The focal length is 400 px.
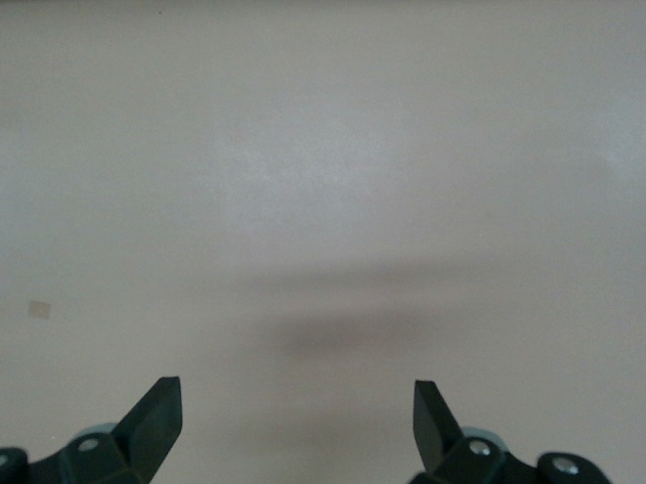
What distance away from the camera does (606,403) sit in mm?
579

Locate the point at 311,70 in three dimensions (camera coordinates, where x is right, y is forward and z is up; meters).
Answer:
(-0.016, 0.548, 0.238)

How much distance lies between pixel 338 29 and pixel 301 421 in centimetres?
56.2

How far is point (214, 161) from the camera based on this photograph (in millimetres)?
556

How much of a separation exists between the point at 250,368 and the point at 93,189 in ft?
1.110

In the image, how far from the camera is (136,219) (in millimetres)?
561

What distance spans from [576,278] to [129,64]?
704 mm

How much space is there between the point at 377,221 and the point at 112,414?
1.576 ft

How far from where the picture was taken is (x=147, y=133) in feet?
1.817

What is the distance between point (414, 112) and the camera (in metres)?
0.552

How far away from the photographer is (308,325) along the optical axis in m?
0.570

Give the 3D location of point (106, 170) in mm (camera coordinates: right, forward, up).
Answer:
(-304, 557, 101)

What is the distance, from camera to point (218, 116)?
552 mm

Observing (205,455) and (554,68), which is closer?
(554,68)

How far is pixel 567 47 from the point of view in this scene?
1.793 feet

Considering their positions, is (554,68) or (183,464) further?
(183,464)

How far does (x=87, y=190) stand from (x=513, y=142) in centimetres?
60.5

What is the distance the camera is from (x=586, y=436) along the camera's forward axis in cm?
58.2

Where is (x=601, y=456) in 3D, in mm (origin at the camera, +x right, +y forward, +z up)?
(418, 584, -323)

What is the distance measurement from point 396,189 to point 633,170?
1.119 ft
